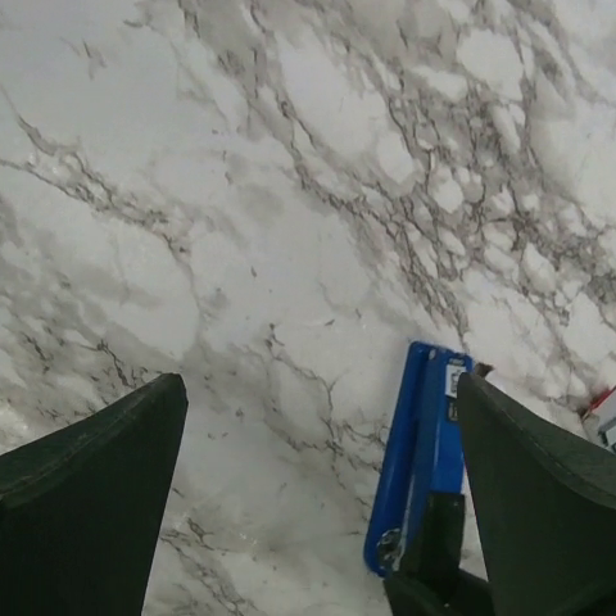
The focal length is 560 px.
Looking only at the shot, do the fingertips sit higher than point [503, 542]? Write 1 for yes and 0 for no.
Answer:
1.
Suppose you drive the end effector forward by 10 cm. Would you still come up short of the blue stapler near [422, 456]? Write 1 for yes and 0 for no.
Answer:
0
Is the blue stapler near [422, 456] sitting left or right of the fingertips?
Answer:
It's right for the blue stapler near [422, 456].
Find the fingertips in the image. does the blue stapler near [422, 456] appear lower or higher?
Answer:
The blue stapler near [422, 456] is lower in the image.
